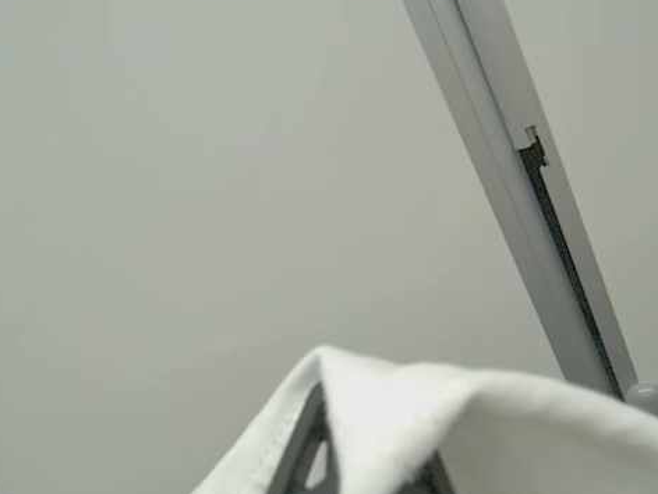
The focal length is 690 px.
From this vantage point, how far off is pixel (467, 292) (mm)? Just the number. 653
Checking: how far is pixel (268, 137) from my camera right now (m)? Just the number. 0.659
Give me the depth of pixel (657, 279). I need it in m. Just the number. 0.581
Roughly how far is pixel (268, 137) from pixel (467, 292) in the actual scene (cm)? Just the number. 24.0
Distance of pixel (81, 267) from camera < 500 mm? No.
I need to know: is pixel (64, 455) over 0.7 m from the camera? Yes.
